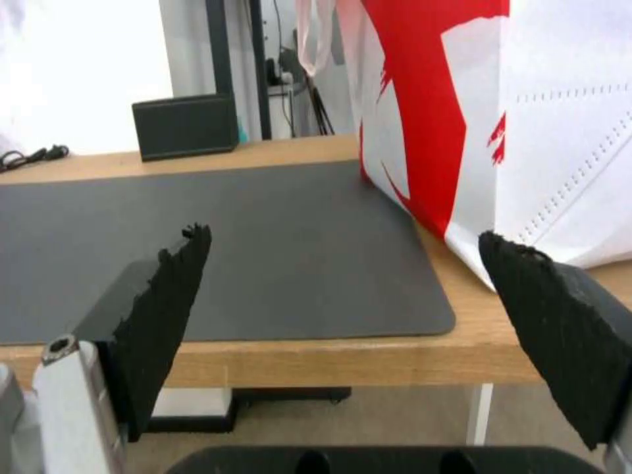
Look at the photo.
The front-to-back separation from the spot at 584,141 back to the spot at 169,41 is 61.8 centimeters.
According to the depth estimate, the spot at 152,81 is 82.4 centimeters from the camera.
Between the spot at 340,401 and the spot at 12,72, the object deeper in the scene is the spot at 340,401.
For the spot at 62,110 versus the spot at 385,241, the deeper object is the spot at 62,110.
